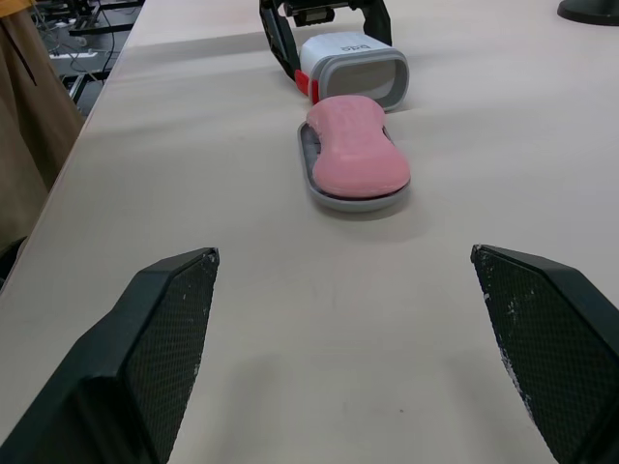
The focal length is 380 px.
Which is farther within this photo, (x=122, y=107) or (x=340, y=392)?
(x=122, y=107)

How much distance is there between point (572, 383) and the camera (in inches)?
2.57

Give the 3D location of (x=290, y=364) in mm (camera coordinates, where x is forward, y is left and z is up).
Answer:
(131, 8, -46)

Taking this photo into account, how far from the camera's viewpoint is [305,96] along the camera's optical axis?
31.6cm

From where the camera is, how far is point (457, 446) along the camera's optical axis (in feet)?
0.351

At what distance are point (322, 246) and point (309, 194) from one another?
0.041 metres

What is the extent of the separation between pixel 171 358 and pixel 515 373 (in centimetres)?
7.3

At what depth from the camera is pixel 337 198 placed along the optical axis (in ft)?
0.635

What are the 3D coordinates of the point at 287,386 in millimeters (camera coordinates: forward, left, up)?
(125, 8, -51)

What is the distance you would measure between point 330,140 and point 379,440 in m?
0.145

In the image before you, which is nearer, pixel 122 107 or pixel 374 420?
pixel 374 420

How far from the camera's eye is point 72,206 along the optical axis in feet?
0.728

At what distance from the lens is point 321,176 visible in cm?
19.4

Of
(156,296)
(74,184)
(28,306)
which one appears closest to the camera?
(156,296)

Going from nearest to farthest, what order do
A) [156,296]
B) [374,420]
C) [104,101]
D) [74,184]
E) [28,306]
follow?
[156,296] < [374,420] < [28,306] < [74,184] < [104,101]

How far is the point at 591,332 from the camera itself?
0.200ft

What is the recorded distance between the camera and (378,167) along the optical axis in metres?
0.189

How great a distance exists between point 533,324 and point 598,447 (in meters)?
0.022

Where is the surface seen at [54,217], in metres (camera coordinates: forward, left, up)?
(0.214, 0.147, 0.009)

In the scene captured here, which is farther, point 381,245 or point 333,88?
point 333,88

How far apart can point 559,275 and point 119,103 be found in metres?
0.360

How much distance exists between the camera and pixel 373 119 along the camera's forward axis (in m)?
0.217

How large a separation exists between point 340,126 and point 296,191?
1.74 inches
